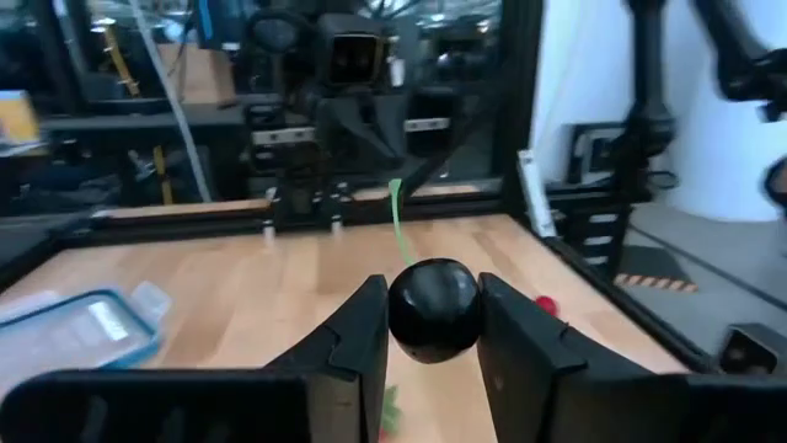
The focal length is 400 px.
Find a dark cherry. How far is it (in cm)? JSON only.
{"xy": [433, 293], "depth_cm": 9.1}
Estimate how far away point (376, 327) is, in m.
0.075
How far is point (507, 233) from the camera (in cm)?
63.2
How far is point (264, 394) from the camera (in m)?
0.035
